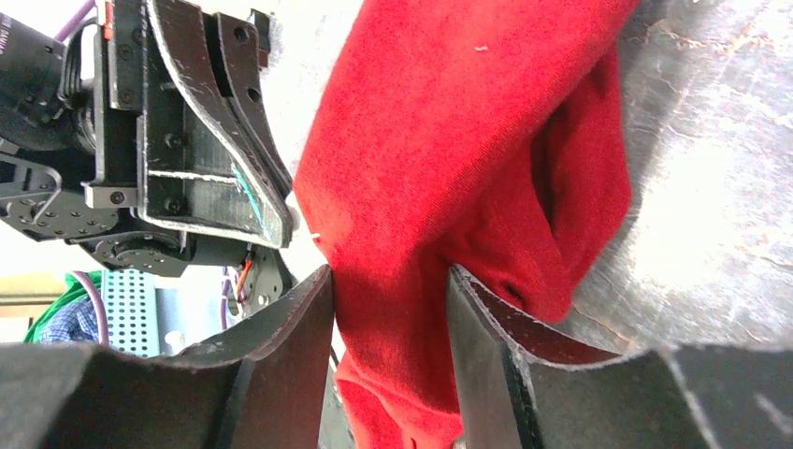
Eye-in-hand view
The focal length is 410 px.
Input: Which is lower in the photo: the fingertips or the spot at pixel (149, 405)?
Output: the spot at pixel (149, 405)
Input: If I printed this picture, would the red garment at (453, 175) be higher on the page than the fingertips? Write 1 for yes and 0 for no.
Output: 1
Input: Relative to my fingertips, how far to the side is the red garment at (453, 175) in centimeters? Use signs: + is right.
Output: +2.0
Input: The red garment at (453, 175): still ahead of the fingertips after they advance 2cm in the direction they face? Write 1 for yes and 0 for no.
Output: 0
